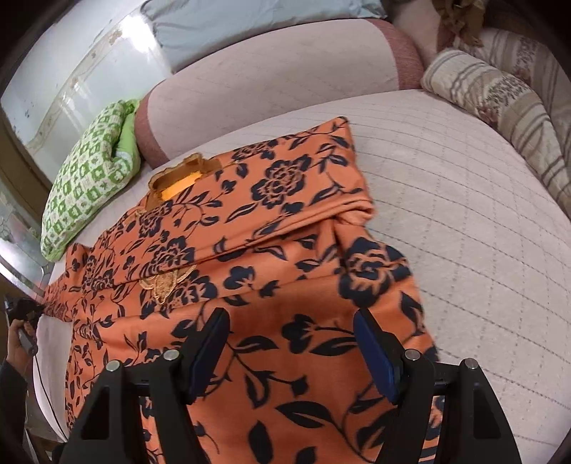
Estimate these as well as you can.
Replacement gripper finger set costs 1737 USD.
Operator: Quick one: depth of the point at x=227, y=224? Tell me briefly.
Robot: Maybe 22cm.
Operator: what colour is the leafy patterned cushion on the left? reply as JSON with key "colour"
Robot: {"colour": "green and white"}
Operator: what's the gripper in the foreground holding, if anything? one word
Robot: nothing
Operator: Can you tell me whether the padded backrest at pixel x=268, y=79 or the spot at pixel x=464, y=214 is closer to the camera? Tell me briefly.
Robot: The spot at pixel x=464, y=214, it seems.
Operator: Of the point at x=441, y=263 and the point at x=329, y=424, which has the smaller depth? Tell me briefly.
Robot: The point at x=329, y=424 is nearer.
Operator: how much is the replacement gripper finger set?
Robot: 1737 USD
Operator: Let me know the depth of the point at x=185, y=122. Tell me briefly.
Robot: About 44cm.
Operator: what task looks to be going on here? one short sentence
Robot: A garment is being folded or spread out on a sofa.
